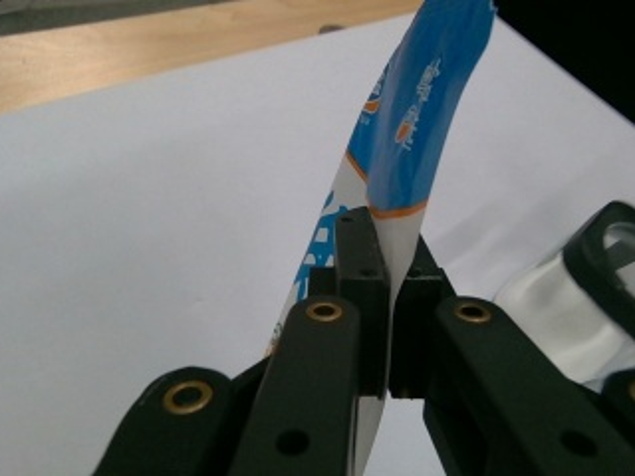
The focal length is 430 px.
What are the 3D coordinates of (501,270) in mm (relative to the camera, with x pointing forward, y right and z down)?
(299, 129, 23)

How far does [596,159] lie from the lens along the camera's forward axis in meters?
0.424

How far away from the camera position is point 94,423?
181 millimetres

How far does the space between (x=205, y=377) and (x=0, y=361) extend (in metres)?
0.172

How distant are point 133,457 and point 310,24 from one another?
1.519 ft

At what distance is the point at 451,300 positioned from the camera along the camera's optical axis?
0.077 metres

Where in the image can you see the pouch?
(413, 129)

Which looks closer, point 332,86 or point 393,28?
point 332,86

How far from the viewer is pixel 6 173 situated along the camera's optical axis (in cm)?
23.4

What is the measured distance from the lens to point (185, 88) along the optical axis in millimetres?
310

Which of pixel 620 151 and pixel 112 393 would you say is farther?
pixel 620 151

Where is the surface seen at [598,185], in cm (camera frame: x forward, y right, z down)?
(39.8, 26.5, -5.0)

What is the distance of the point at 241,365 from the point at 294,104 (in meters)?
0.208

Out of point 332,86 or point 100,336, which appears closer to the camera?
point 100,336

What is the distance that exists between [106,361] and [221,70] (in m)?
0.231

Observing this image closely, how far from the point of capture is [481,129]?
1.285 ft

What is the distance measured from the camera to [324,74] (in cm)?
36.8

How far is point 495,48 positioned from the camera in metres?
0.497
